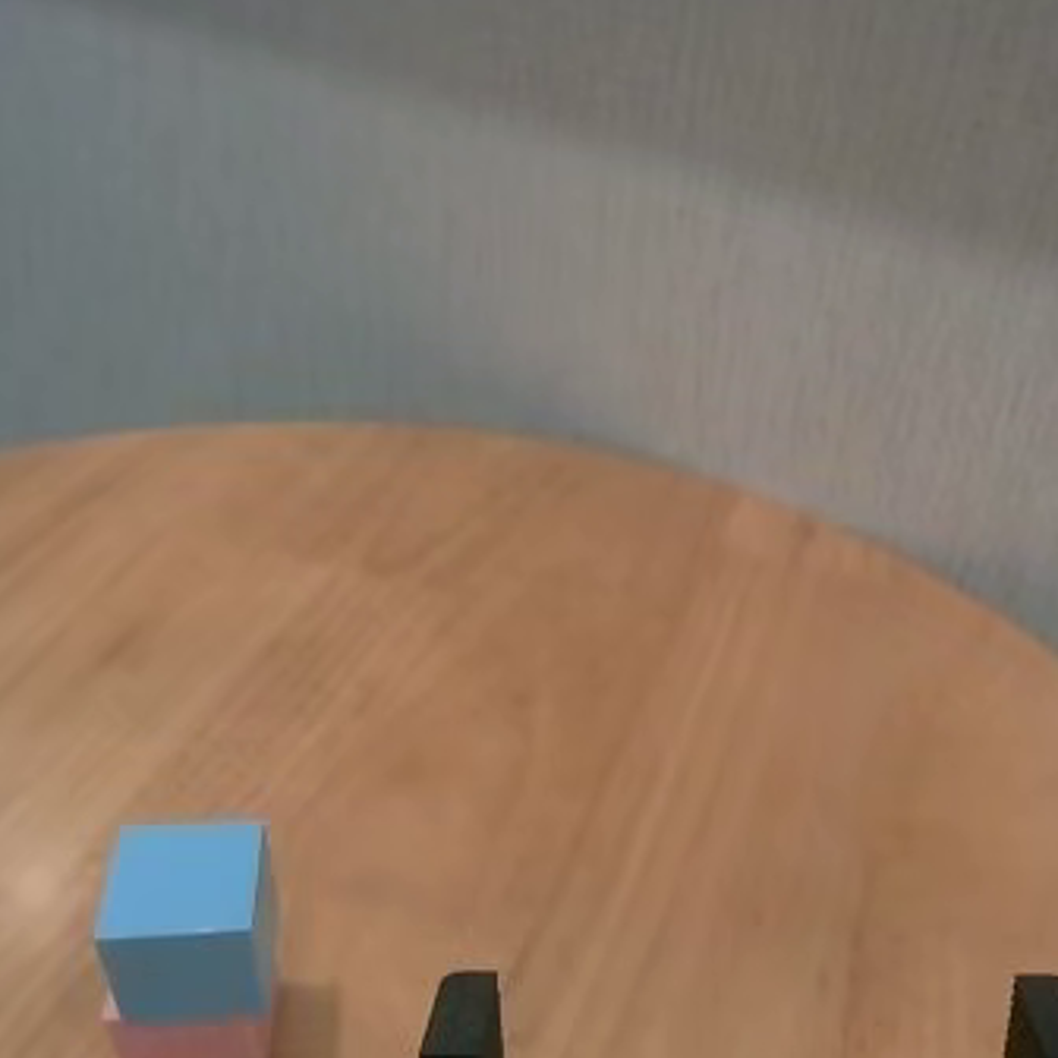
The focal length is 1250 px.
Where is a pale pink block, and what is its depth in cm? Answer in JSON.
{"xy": [203, 1053], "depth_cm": 27.1}
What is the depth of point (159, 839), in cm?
26.1
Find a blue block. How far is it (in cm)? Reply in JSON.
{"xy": [187, 902], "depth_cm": 24.9}
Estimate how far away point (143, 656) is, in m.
0.395
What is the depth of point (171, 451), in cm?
49.1
